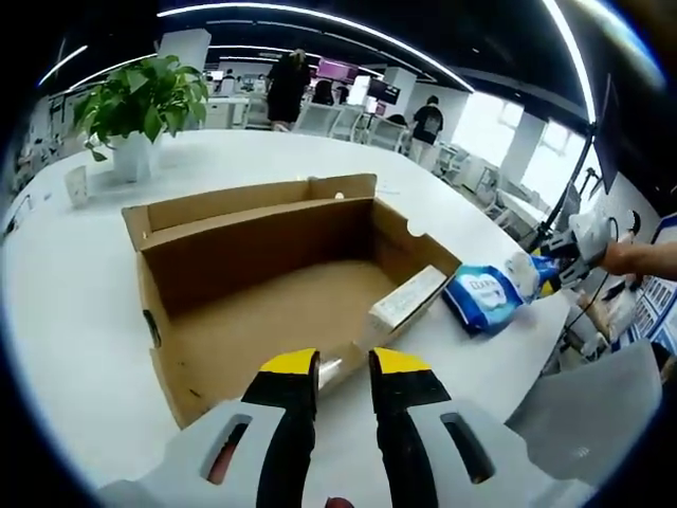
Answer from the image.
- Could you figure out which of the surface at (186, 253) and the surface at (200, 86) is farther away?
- the surface at (200, 86)
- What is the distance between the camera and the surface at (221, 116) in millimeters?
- 2161 millimetres
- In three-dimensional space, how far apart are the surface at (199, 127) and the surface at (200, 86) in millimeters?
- 2606 millimetres
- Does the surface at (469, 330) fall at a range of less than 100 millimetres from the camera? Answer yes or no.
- no
